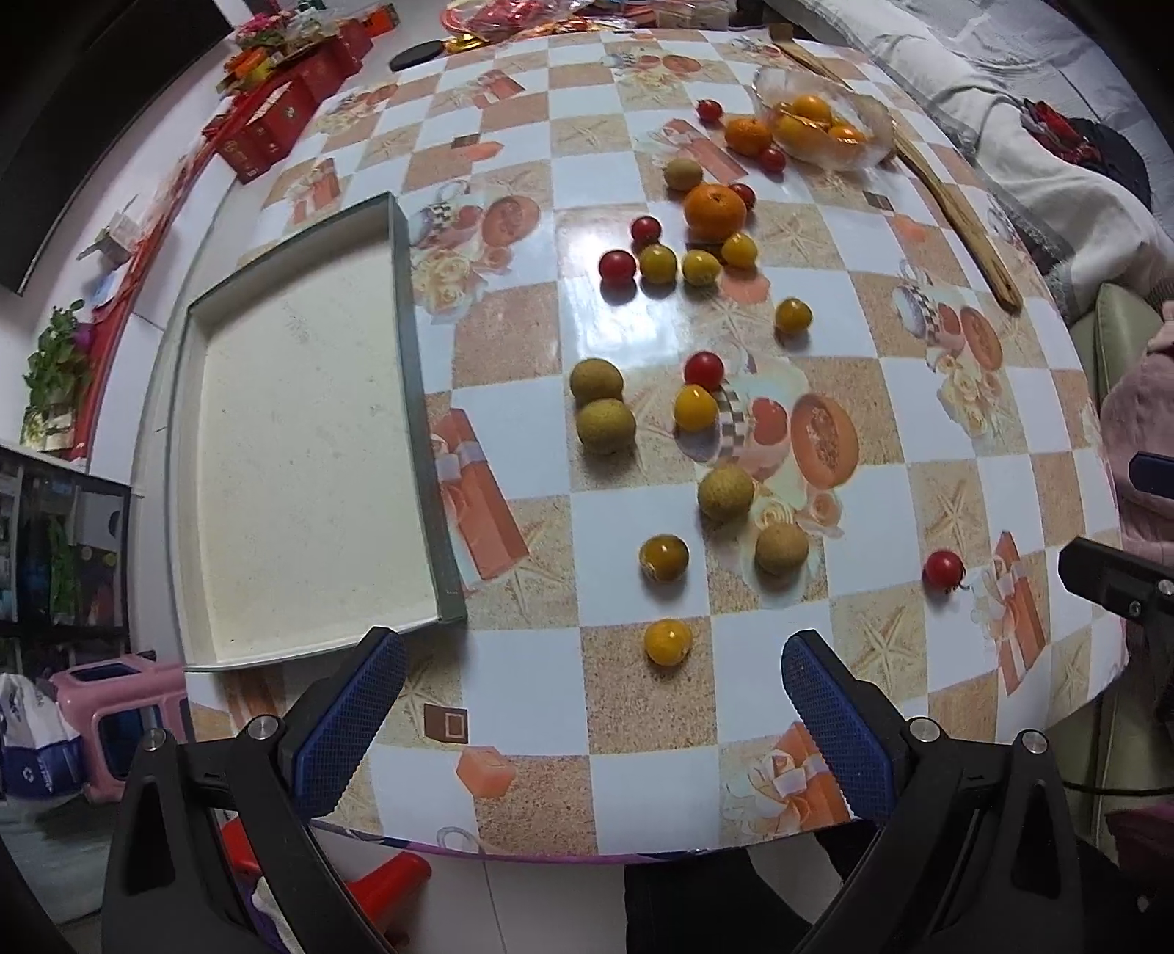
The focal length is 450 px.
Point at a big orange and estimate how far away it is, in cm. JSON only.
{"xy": [714, 211], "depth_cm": 22.3}
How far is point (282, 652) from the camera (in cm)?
21.9
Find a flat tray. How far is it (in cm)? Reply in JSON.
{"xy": [294, 470], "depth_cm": 23.8}
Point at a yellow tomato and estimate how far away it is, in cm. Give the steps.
Location: (666, 643)
Edge pixels: (643, 645), (693, 645)
Size in pixels = 693 - 643 = 50 px
Actual size ≈ 2.3 cm
Distance from the camera = focal length · actual size / size in pixels = 450 · 2.3 / 50 = 20.7 cm
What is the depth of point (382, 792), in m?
0.201
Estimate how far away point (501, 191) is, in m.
0.272
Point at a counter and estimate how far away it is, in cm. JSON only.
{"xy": [661, 705], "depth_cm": 20.3}
